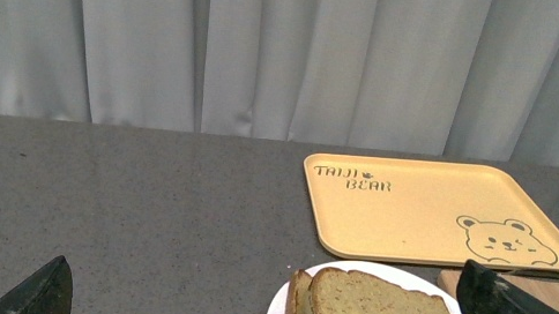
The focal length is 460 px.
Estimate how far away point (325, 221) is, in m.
0.579
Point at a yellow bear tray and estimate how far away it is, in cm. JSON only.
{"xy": [382, 210], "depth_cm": 60.8}
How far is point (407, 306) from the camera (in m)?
0.387
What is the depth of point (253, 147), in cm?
73.9
